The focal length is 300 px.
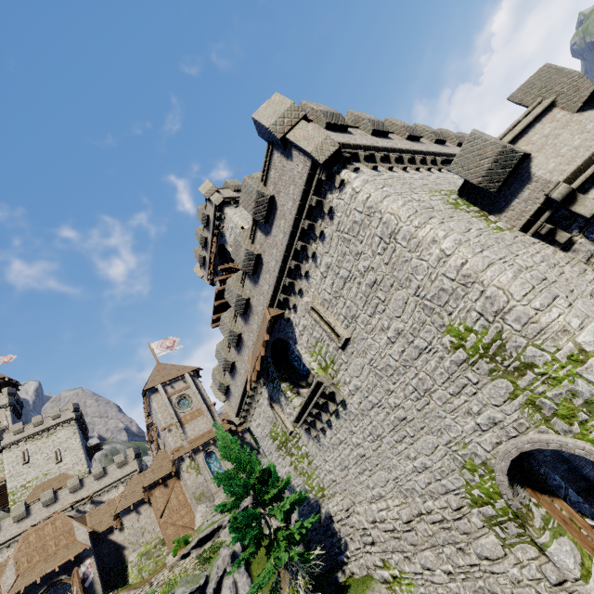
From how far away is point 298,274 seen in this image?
43.7 ft

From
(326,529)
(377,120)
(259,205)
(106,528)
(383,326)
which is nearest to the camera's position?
(383,326)

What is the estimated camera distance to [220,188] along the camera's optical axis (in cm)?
2934

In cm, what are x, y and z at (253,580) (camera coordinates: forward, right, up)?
(2030, -295, -1938)

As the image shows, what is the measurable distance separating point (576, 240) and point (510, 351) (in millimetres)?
5212

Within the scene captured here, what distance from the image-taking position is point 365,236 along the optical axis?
33.0 feet

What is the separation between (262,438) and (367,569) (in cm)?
966

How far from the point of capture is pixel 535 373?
7258 millimetres

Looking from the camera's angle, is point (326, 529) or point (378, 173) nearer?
point (378, 173)

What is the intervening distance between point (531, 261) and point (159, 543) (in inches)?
1567

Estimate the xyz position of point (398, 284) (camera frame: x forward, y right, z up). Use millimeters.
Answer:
(9539, 3264, 402)

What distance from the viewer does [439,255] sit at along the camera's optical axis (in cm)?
833

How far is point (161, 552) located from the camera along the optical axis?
97.6 ft

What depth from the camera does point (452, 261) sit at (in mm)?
8125

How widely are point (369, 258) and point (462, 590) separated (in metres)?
11.5

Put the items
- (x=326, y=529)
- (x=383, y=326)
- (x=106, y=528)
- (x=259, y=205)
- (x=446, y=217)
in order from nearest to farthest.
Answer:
(x=446, y=217) < (x=383, y=326) < (x=259, y=205) < (x=326, y=529) < (x=106, y=528)

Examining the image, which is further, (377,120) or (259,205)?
(377,120)

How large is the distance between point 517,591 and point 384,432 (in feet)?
17.4

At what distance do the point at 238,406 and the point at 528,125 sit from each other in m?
21.9

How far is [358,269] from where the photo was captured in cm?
1063

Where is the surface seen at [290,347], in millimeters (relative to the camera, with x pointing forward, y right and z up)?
(16875, -396, -2874)

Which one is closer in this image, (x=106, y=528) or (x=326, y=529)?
(x=326, y=529)

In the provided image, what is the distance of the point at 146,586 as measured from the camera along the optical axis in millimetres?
24781
